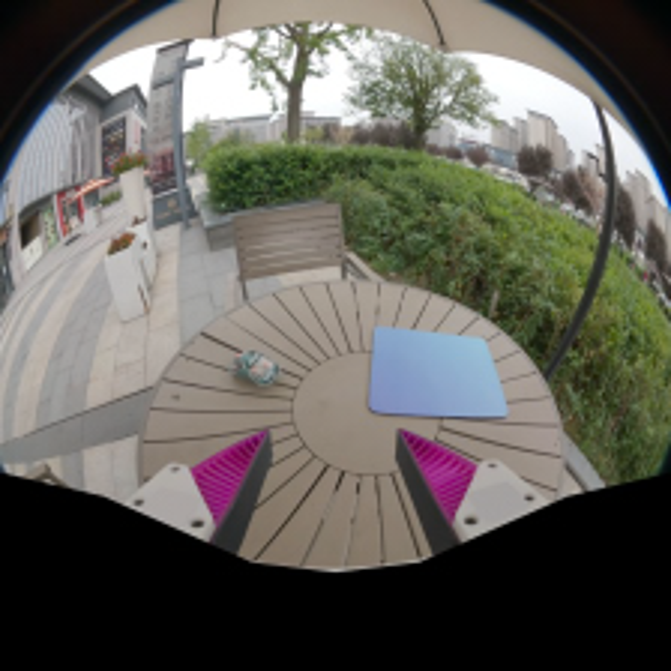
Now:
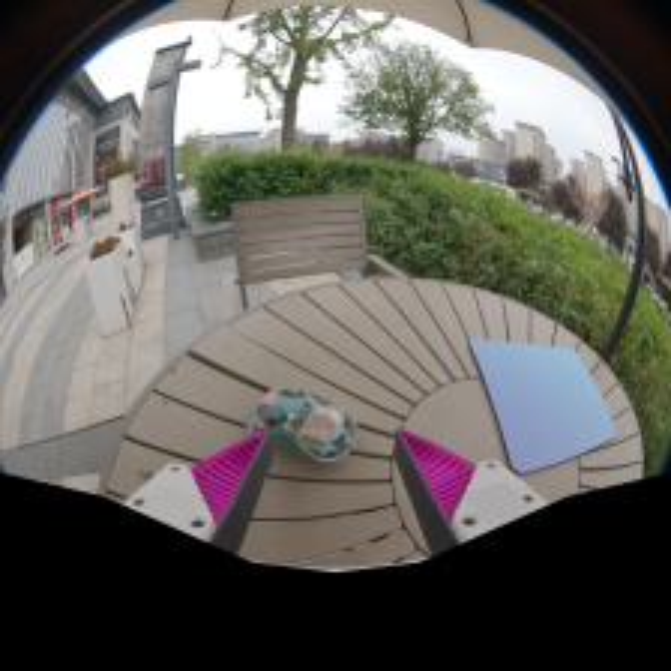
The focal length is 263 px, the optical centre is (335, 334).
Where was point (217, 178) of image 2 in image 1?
[224, 172]
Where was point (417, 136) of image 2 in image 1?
[423, 124]
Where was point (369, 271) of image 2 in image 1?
[346, 266]
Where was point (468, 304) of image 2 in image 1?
[393, 299]
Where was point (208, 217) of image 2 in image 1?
[217, 208]
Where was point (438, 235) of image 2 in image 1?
[430, 226]
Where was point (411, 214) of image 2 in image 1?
[407, 205]
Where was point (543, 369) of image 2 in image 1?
[433, 351]
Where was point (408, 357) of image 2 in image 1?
[326, 337]
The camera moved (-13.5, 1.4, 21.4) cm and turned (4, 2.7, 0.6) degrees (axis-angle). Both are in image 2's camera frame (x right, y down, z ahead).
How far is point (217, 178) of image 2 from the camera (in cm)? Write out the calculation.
Match in image 1: (224, 172)
Lens distortion: too large to triangulate
Depth ≈ 232.8 cm
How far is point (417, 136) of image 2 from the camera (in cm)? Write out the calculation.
Match in image 1: (423, 124)
Lens distortion: too large to triangulate
Depth ≈ 446.6 cm
